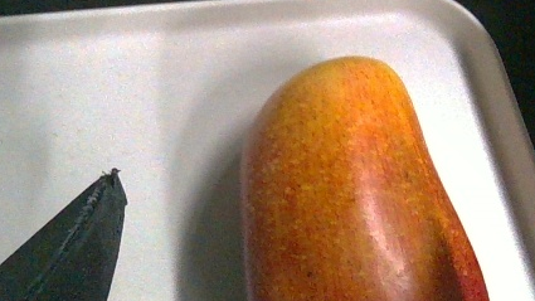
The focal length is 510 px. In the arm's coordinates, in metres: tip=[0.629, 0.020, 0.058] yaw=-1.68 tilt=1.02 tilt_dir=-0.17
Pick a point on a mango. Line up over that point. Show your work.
Mango: pixel (360, 222)
Going straight down, the gripper lands at: (318, 214)
Offset right in the image ≈ 0.009 m
Offset up in the image ≈ -0.002 m
Image right, in the arm's axes = (cos(yaw), sin(yaw)) = (cos(-1.68), sin(-1.68)) = (-0.109, -0.994)
Image up, in the arm's axes = (-sin(yaw), cos(yaw)) = (0.994, -0.109)
Move = offset right × image right + offset up × image up = 0.009 × (-0.109, -0.994) + (-0.002) × (0.994, -0.109) = (-0.003, -0.009) m
Target = tip + move = (0.629, 0.020) + (-0.003, -0.009) = (0.626, 0.011) m
Distance to move = √((-0.003)² + (-0.009)²) = 0.009 m
Lined up before moving (within 0.02 m)? 0.009 < 0.02, so yes
